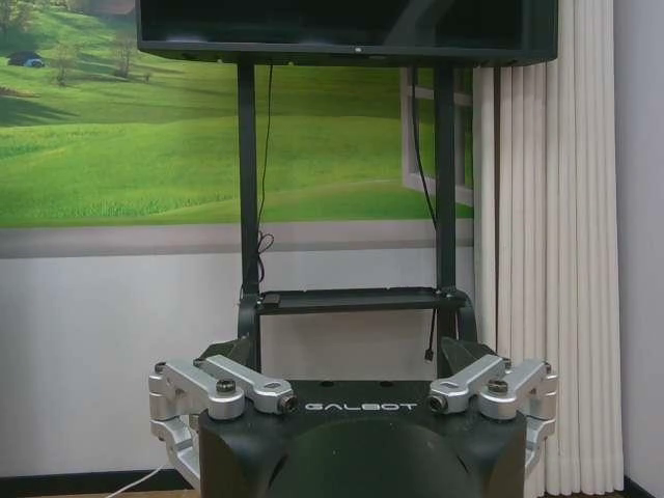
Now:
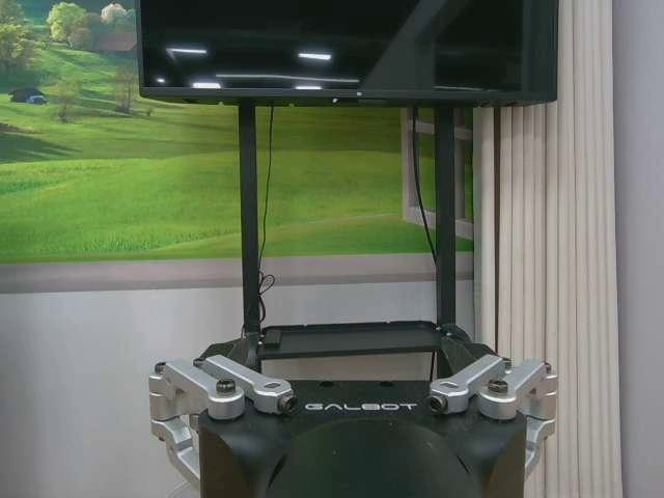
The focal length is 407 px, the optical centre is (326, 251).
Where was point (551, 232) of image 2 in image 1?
[552, 195]
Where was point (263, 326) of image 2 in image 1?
[261, 288]
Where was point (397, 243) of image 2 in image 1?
[397, 209]
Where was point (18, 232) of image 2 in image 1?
[16, 197]
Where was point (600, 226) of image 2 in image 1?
[601, 189]
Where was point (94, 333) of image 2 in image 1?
[93, 299]
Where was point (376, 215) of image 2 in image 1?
[375, 181]
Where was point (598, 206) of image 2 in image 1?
[598, 169]
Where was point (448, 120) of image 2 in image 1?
[448, 83]
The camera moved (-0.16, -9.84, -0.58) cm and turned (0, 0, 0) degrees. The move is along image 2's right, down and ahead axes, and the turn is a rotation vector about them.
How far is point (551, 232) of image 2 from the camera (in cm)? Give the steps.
Same point in image 1: (552, 195)
Lens distortion: small
With the camera's turn undone = (552, 195) rotated by (0, 0, 0) degrees = (552, 195)
Shift in y = 195 − 232 = -37 px
Pixels from centre = 195 − 251 = -56 px
Depth = (focal length × move down − pixels from centre × move ahead) / shift = (407 × (-9.84) − (-56) × (-0.58)) / (-37) = (-4004.88 − 32.48) / (-37) = -4037.36 / (-37) = 109.1 cm
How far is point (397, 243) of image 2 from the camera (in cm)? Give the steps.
Same point in image 1: (397, 209)
Lens distortion: small
With the camera's turn undone = (397, 209) rotated by (0, 0, 0) degrees = (397, 209)
Shift in y = 209 − 243 = -34 px
Pixels from centre = 209 − 251 = -42 px
Depth = (focal length × move down − pixels from centre × move ahead) / shift = (407 × (-9.84) − (-42) × (-0.58)) / (-34) = (-4004.88 − 24.36) / (-34) = -4029.24 / (-34) = 118.5 cm
